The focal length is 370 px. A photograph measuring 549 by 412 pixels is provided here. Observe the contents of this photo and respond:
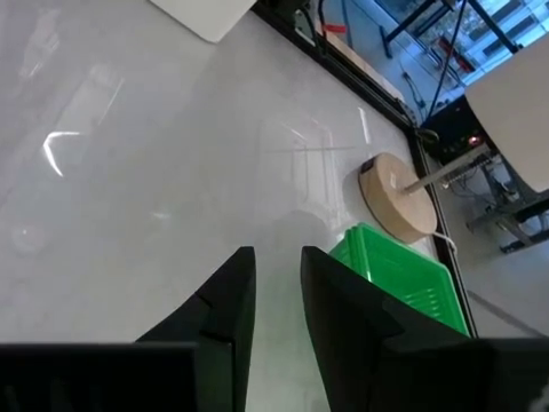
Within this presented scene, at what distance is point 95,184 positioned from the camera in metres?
0.274

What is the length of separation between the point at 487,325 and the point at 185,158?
9.181 ft

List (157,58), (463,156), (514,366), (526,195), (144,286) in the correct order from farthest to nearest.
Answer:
(526,195)
(463,156)
(157,58)
(144,286)
(514,366)

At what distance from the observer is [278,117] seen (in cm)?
49.5

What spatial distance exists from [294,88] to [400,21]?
15.690 ft

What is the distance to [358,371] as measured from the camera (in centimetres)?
6.9

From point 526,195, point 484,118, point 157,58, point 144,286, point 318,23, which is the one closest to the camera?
point 144,286

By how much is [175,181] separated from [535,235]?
13.415 ft

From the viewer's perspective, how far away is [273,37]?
61.2 cm

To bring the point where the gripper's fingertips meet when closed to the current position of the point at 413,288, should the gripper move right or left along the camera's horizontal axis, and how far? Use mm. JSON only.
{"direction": "right", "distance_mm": 157}

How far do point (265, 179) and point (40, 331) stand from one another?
0.860 ft

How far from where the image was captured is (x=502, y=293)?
2.974 metres

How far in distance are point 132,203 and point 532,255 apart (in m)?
4.536

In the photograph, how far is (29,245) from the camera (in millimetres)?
223

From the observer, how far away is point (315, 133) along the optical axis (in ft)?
1.764

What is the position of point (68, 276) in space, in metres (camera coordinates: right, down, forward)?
(-0.133, 0.045, 0.230)

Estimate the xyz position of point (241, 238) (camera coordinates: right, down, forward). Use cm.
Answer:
(-3.1, 3.0, 34.6)

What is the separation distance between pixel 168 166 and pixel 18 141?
117 mm

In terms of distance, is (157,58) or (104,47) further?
(157,58)

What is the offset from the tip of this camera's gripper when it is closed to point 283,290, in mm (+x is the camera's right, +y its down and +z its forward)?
(4, 60, 239)

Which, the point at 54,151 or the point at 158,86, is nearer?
the point at 54,151

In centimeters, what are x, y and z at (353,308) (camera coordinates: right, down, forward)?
(1.5, 1.9, 7.0)

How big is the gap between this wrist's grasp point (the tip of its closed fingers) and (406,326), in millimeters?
50

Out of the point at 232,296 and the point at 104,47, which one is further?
the point at 104,47

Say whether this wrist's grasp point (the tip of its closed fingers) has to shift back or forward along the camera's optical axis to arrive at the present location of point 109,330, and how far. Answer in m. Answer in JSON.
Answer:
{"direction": "forward", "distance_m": 0.122}

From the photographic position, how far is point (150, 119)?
0.342 meters

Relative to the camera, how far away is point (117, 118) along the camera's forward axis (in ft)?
1.040
